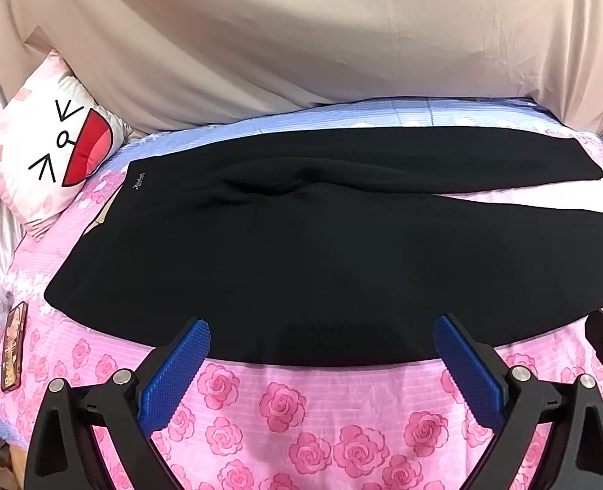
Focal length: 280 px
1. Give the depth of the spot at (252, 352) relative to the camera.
Estimated at 20.4 cm.
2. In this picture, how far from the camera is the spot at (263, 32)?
Depth: 30.8 cm.
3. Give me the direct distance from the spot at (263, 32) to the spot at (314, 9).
Estimated: 8.3 cm.
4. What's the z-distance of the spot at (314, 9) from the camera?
I'd say 26.7 cm.
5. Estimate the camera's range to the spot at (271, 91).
The depth is 43.6 cm.
